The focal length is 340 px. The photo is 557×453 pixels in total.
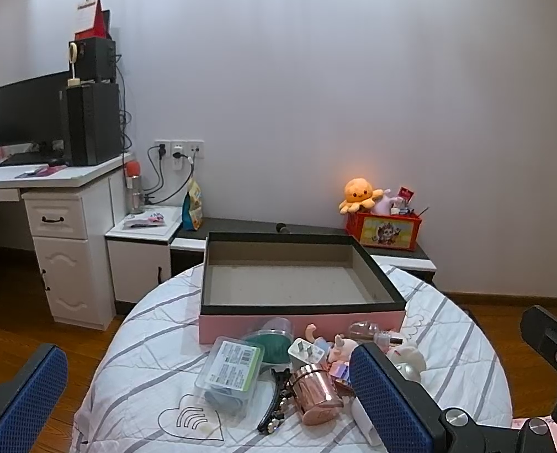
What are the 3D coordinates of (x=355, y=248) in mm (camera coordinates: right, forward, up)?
(146, 629, -40)

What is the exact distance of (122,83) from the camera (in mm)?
1466

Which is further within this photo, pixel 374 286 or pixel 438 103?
pixel 438 103

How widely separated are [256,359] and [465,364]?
30.0cm

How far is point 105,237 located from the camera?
1.337 meters

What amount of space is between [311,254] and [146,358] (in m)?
0.367

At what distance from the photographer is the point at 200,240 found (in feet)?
4.729

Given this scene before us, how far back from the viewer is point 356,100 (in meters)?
1.524

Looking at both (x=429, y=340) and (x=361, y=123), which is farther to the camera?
(x=361, y=123)

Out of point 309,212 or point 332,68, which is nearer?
point 332,68

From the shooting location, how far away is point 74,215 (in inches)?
45.06

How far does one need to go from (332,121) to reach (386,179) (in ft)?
1.284

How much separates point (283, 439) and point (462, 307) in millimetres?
1938

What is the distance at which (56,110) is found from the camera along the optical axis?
134.3 cm

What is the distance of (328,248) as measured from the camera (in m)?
0.644

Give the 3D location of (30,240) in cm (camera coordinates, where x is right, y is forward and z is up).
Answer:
(-155.7, 174.8, -6.8)

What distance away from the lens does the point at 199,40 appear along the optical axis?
141.4cm
